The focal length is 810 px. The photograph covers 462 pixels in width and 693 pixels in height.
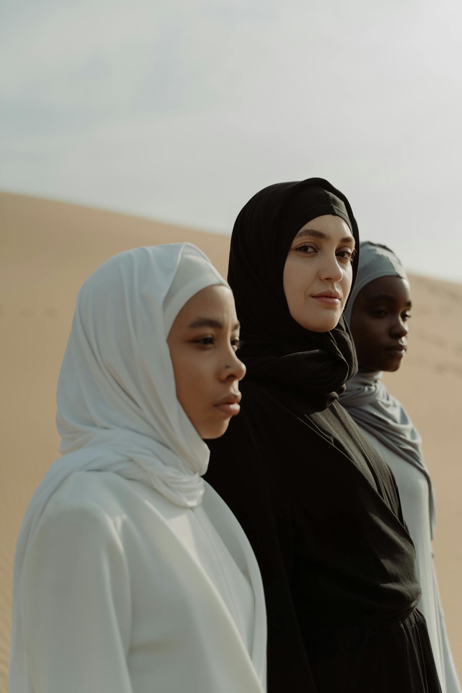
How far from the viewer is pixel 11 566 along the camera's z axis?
30.8 ft

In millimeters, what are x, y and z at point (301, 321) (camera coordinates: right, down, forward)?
(243, -88, 2783)

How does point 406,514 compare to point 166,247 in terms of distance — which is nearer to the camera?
point 166,247

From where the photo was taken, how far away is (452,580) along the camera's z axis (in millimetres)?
10961

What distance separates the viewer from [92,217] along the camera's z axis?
1411 inches

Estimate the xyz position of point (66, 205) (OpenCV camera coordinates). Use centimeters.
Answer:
(-748, -642, 3669)

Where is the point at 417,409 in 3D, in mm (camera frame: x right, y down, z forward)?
(4851, 1636, 20984)

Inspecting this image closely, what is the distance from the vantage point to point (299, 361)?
2.68 m

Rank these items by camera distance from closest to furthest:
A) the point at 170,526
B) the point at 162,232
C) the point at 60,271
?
1. the point at 170,526
2. the point at 60,271
3. the point at 162,232

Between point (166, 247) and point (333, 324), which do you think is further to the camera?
point (333, 324)

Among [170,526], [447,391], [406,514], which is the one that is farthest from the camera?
[447,391]

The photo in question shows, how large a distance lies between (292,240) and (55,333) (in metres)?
19.1

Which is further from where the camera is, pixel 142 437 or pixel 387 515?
pixel 387 515

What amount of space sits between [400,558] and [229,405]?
1.02 m

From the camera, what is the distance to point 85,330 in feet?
6.52

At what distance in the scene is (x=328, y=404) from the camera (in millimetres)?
2875

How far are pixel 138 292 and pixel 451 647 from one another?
826cm

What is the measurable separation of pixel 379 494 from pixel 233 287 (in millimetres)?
911

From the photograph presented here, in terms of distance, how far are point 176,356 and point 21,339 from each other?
19.1 metres

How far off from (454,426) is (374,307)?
16.9 metres

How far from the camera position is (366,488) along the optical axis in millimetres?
2660

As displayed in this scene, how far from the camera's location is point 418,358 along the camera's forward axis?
25.8 metres

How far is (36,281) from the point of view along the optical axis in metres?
25.7
